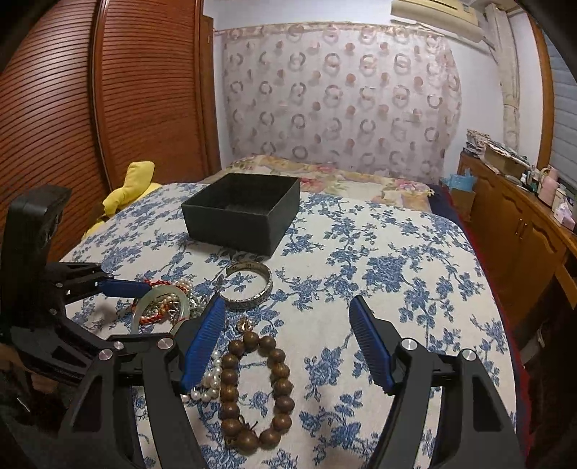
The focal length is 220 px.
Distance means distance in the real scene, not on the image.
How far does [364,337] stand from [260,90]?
91.08 inches

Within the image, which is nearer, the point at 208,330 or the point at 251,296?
the point at 208,330

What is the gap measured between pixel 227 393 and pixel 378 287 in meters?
0.18

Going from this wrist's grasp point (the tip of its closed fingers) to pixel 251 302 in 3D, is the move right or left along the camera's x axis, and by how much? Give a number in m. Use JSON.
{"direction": "left", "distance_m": 0.035}

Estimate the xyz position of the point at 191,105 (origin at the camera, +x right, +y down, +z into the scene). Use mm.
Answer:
(-576, -831, 1055)

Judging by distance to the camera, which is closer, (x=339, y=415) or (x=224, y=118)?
(x=339, y=415)

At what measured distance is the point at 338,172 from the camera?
1343 mm

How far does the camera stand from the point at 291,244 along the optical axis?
0.941 feet

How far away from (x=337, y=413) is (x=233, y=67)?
253.7 centimetres

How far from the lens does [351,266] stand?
250 millimetres

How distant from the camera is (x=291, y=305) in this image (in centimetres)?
20.8

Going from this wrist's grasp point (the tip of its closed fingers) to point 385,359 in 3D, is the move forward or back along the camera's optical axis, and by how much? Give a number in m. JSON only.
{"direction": "back", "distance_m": 0.062}

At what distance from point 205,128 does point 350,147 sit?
1312mm

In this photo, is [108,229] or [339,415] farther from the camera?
[108,229]

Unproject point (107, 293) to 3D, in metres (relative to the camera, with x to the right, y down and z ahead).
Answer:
(-0.175, 0.048, 0.160)

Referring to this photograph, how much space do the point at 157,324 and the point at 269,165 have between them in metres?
1.35

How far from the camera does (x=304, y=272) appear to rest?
9.65 inches

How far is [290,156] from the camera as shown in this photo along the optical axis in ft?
6.95

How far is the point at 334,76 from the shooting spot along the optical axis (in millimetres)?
1543

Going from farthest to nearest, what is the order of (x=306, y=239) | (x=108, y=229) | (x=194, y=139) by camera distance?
(x=194, y=139)
(x=108, y=229)
(x=306, y=239)

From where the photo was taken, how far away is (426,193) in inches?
42.87

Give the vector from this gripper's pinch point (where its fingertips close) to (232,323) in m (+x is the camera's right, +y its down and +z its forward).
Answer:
(-0.052, 0.037, 0.062)

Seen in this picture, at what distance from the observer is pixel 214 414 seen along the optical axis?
0.12 m

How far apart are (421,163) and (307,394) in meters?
2.18

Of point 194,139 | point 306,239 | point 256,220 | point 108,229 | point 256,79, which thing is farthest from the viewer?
point 256,79

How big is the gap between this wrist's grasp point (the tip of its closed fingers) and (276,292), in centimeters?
9.5

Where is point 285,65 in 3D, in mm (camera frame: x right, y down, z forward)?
(-20, -1661, 1588)
